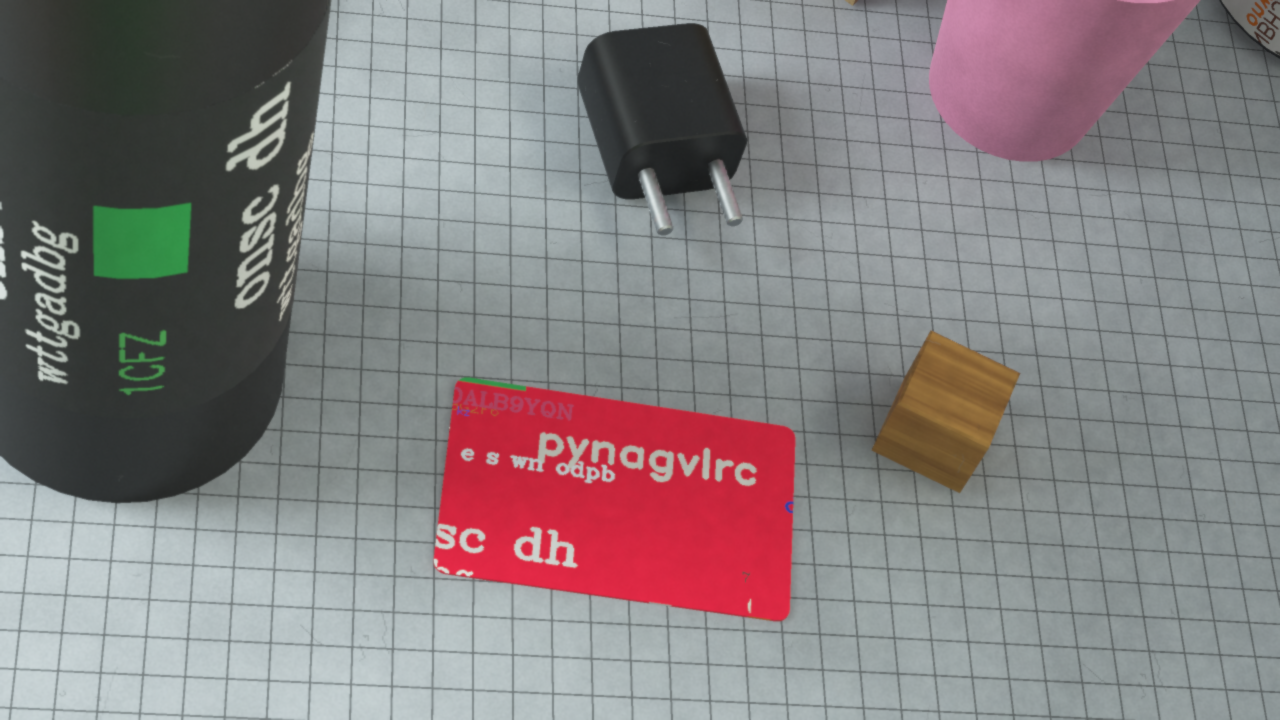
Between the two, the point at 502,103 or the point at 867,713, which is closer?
the point at 867,713

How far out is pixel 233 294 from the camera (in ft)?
1.630

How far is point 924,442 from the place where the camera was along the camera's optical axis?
59.0cm

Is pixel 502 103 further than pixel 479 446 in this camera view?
Yes

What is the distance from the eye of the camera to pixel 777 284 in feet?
2.045

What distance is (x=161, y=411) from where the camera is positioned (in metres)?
0.523

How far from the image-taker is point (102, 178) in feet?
1.464

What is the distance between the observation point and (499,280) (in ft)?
1.993

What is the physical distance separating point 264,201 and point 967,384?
0.640 feet

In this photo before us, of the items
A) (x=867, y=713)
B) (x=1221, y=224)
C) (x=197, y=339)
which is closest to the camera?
(x=197, y=339)

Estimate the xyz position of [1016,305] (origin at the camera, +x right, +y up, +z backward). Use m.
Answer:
(0.100, 0.014, -0.635)

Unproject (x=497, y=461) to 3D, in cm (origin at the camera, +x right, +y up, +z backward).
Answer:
(-3.4, -2.5, -57.9)

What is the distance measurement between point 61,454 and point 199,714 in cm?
6.6

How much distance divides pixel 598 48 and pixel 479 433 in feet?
0.361

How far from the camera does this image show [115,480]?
0.546 meters

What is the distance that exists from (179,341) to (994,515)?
214 mm

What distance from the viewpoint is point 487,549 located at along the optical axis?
0.567m
